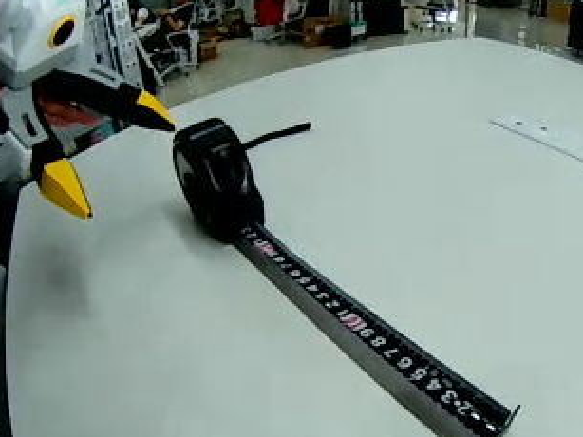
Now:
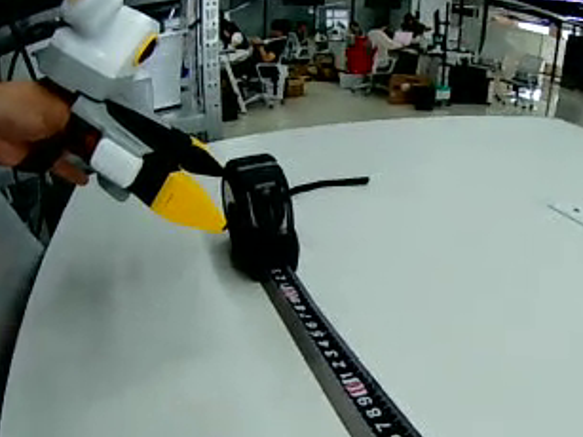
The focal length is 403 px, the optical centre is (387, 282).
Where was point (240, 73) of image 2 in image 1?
[151, 47]
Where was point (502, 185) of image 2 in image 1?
[442, 109]
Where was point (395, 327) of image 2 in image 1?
[374, 259]
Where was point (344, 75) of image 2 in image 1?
[256, 28]
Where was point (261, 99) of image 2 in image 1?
[176, 69]
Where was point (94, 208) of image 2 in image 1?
[43, 213]
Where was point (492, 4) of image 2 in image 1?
out of view
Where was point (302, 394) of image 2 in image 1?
[303, 339]
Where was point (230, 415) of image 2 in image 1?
[240, 376]
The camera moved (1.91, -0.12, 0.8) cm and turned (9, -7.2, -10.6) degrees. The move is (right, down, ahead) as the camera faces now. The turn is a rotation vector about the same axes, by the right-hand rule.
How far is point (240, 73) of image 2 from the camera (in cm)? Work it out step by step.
Match in image 1: (151, 47)
Lens distortion: too large to triangulate
Depth by eye ~ 382.0 cm
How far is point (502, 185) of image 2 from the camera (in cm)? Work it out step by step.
Match in image 1: (442, 109)
Lens distortion: too large to triangulate
Depth by eye ~ 49.8 cm
